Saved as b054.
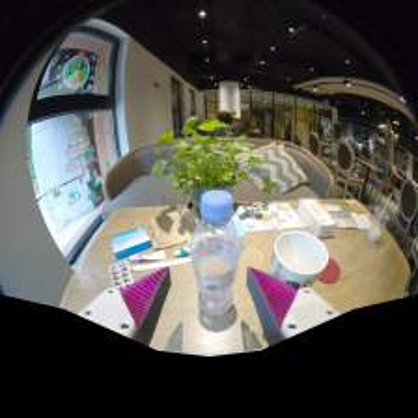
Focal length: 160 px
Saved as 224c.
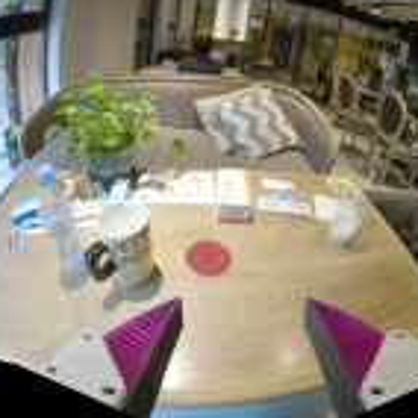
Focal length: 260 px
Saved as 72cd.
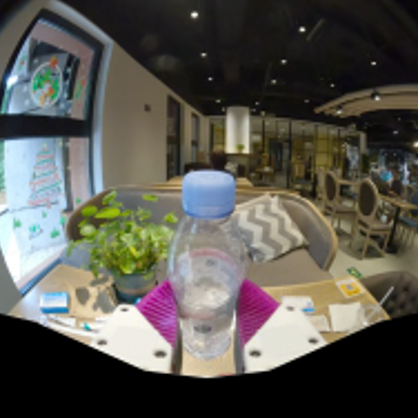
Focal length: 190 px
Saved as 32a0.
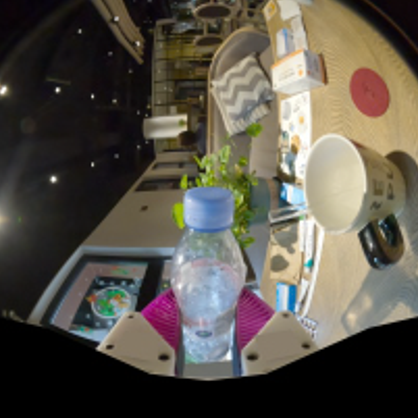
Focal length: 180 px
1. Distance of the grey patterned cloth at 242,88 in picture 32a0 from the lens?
about 95.0 cm
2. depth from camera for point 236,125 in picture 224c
about 132.7 cm
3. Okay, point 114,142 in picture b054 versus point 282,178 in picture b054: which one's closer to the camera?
point 282,178 in picture b054
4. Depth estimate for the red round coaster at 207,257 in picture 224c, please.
about 50.1 cm
